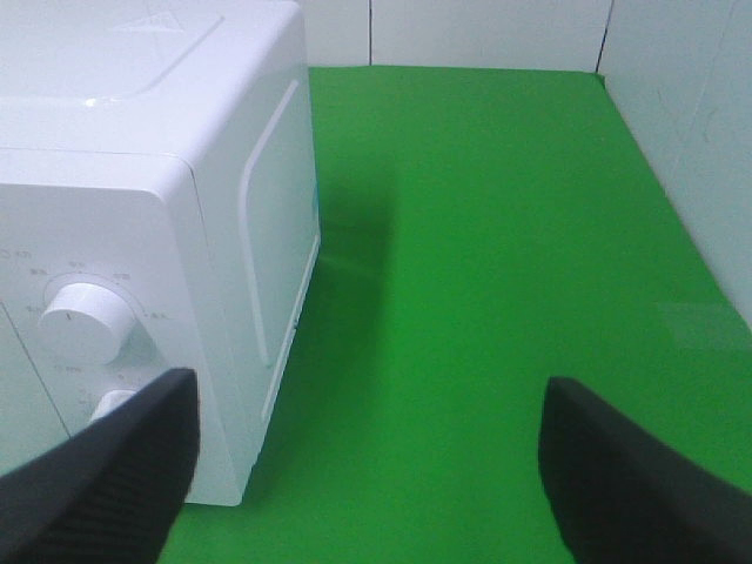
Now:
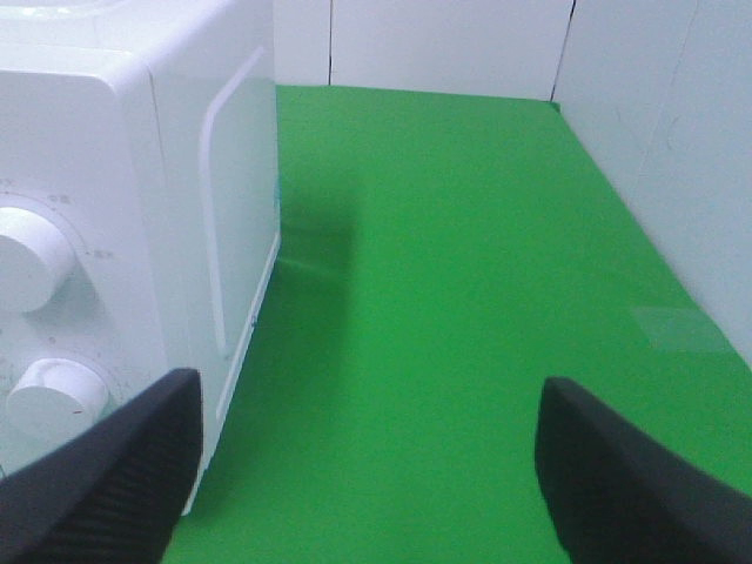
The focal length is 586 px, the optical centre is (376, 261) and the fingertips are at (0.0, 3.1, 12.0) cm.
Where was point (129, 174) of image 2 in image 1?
[176, 258]
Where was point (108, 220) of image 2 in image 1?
[161, 291]
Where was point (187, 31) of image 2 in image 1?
[223, 111]
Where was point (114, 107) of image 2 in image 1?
[162, 210]
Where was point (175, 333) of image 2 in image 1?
[221, 368]
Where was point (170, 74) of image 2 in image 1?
[209, 160]
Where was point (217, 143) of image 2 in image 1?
[254, 193]
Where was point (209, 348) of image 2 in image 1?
[253, 362]
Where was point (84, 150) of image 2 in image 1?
[139, 242]
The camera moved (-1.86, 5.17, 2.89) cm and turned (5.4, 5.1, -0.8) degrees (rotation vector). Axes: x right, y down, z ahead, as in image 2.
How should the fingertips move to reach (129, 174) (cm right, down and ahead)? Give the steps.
Match in image 1: (176, 258)
Lens distortion: small
With the camera's turn undone = (176, 258) rotated by (-5.4, -5.1, 0.8) degrees = (115, 311)
Disparity in y = 311 − 174 = 137 px
Pixels from centre = 311 − 261 = 50 px
Depth = (focal length × move down − pixels from centre × move ahead) / disparity = (586 × 5.17 − 50 × 2.89) / 137 = (3029.62 − 144.5) / 137 = 2885.12 / 137 = 21.1 cm
Right of the camera = (x − centre x) × depth / focal length = (129 − 376) × 21.1 / 586 = -8.9 cm
Down from the camera = (y − centre y) × depth / focal length = (174 − 261) × 21.1 / 586 = -3.1 cm
From the fingertips = (right, down, depth) − fingertips = (-8.9, -3.1, 21.1) − (0.0, 3.1, 12.0) = (-8.9, -6.2, 9.1) cm
Would closing now pinch that exact spot? no
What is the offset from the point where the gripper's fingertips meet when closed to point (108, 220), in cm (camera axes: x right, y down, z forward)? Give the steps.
Match in image 1: (161, 291)
Lens distortion: small
With the camera's turn undone = (161, 291) rotated by (-5.4, -5.1, 0.8) degrees = (96, 346)
Disparity in y = 346 − 220 = 126 px
Pixels from centre = 346 − 261 = 85 px
Depth = (focal length × move down − pixels from centre × move ahead) / disparity = (586 × 5.17 − 85 × 2.89) / 126 = (3029.62 − 245.65) / 126 = 2783.97 / 126 = 22.1 cm
Right of the camera = (x − centre x) × depth / focal length = (108 − 376) × 22.1 / 586 = -10.1 cm
Down from the camera = (y − centre y) × depth / focal length = (220 − 261) × 22.1 / 586 = -1.5 cm
From the fingertips = (right, down, depth) − fingertips = (-10.1, -1.5, 22.1) − (0.0, 3.1, 12.0) = (-10.1, -4.6, 10.1) cm
Would closing now pinch that exact spot? no
